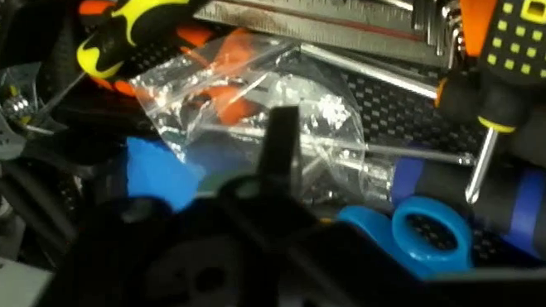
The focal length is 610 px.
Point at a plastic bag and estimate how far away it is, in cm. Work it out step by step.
Location: (208, 95)
Edges: (240, 151), (276, 37)
Span in the image = sqrt((276 - 240)^2 + (151 - 37)^2) = 120 px
True span ≈ 6.9 cm
Distance = focal length * true span / span in the image = 610 * 6.9 / 120 = 35.1 cm
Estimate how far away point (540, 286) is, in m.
0.092
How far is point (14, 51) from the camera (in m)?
0.373
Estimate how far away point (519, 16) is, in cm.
27.1
